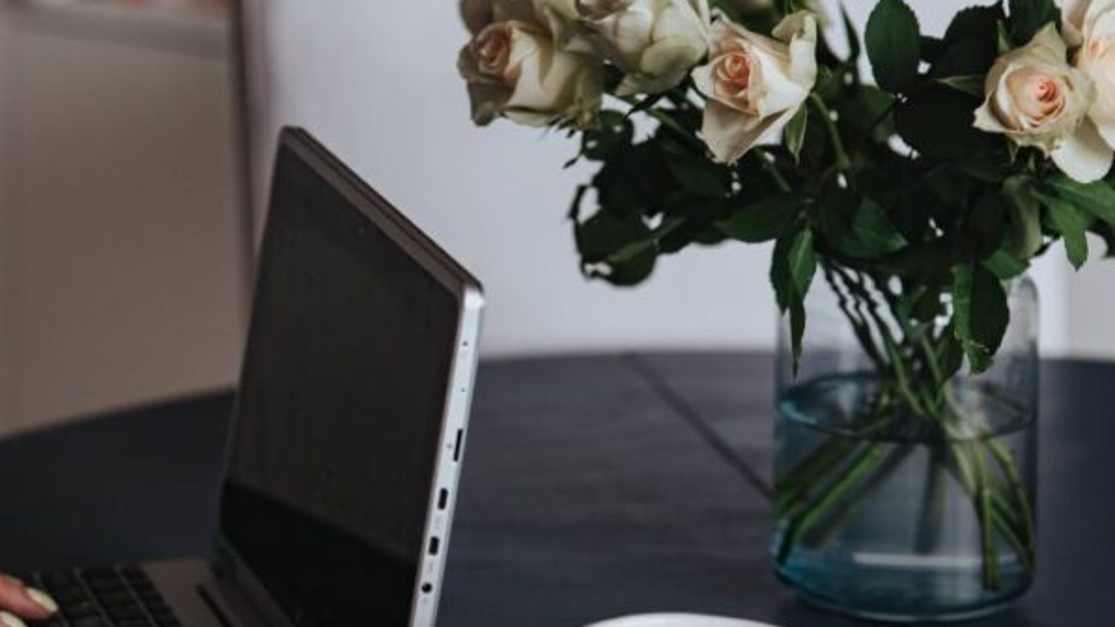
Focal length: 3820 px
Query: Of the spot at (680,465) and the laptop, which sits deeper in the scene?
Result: The spot at (680,465)
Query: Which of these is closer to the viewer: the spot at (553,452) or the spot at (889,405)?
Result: The spot at (889,405)
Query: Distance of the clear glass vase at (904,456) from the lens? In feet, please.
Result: 5.0 ft
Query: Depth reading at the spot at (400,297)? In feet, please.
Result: 4.5 ft
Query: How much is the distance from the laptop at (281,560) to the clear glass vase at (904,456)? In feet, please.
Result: 0.8 ft
